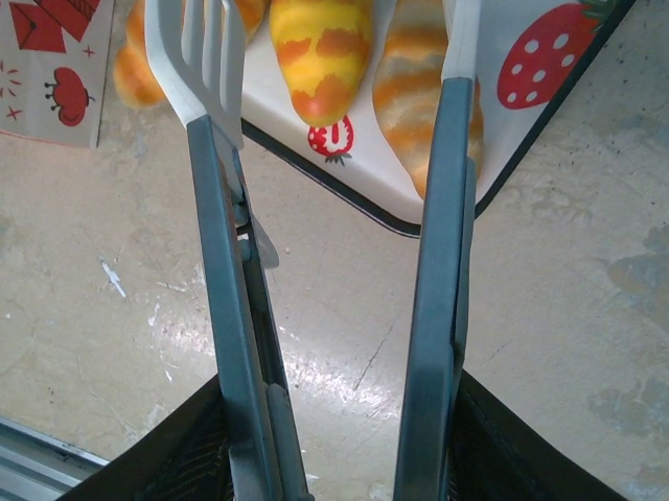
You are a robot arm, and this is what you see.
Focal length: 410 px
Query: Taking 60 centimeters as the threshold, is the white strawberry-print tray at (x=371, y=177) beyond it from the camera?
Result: No.
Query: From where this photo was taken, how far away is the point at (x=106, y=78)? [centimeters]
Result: The range from the camera to the point at (x=106, y=78) is 30 centimeters.
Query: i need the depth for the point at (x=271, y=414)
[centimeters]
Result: The camera is separated from the point at (x=271, y=414) by 9 centimeters.
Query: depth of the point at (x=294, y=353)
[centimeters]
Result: Measured from the camera, the point at (x=294, y=353) is 29 centimeters away.
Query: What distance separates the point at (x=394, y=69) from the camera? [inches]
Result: The distance between the lens and the point at (x=394, y=69) is 9 inches.
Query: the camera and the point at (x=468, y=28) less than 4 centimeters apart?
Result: No.
